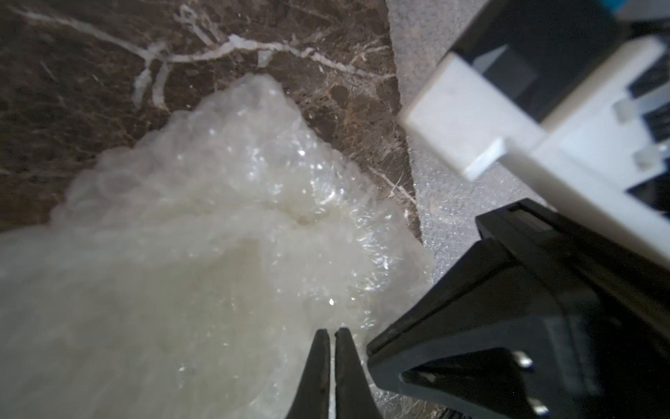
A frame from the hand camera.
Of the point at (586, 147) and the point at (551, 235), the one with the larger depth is the point at (551, 235).
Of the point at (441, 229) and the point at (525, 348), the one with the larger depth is the point at (441, 229).
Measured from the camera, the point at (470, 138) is 65 mm away.
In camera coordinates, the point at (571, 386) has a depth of 72 mm.
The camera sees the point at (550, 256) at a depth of 84 mm.
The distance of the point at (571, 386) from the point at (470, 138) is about 78 mm.
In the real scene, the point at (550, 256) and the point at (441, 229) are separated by 177 mm, point to point.
